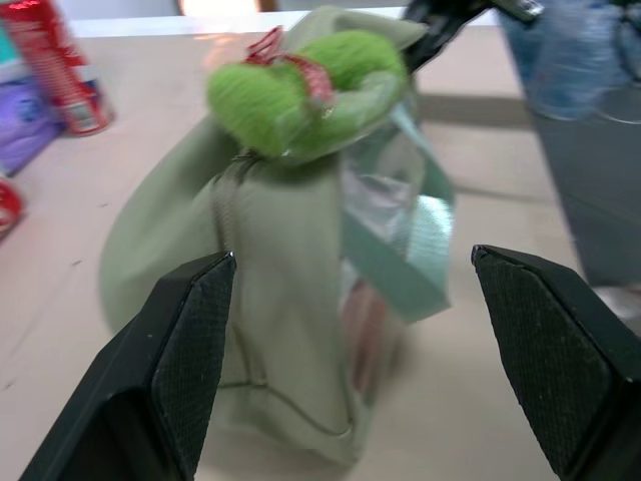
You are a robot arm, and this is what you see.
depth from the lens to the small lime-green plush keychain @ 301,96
Approx. 117 millimetres.
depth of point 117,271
Approx. 131 millimetres.
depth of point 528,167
Approx. 354 millimetres.
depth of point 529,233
Approx. 302 millimetres.
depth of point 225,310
Approx. 99 millimetres.
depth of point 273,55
Approx. 133 millimetres.
